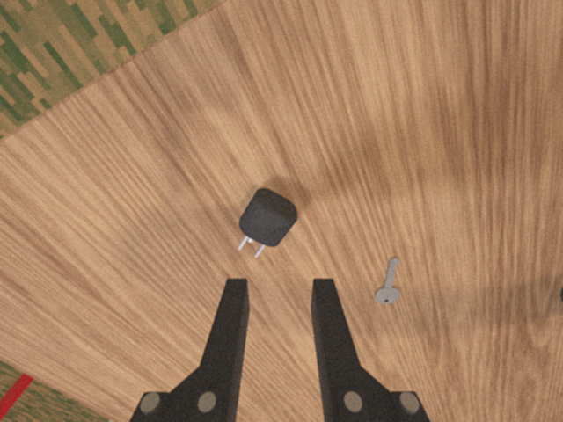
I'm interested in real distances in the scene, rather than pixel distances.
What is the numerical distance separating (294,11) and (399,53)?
56 millimetres

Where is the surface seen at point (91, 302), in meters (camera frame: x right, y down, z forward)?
(-0.179, 0.086, 0.235)

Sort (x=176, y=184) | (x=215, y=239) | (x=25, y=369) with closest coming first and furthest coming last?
(x=176, y=184) → (x=215, y=239) → (x=25, y=369)

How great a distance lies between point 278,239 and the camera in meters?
0.159

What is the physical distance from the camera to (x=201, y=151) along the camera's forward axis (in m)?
0.156

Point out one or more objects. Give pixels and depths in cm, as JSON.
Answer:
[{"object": "key", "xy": [388, 290], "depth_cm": 21.1}, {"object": "plug", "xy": [266, 219], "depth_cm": 14.9}]

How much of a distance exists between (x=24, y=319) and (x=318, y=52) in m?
0.358

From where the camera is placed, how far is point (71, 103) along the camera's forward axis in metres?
0.143

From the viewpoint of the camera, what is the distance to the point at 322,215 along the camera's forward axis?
0.583 ft

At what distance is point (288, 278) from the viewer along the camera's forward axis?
211 millimetres

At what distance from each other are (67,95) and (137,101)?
3.629ft

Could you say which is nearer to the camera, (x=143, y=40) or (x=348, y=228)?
(x=348, y=228)

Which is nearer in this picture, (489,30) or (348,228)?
(489,30)

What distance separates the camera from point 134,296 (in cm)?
22.8

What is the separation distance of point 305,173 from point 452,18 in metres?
0.103

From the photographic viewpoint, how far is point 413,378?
29.0cm

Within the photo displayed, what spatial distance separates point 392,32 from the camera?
0.122 meters

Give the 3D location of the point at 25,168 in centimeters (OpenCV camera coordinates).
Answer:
(-16.9, -2.8, 16.5)
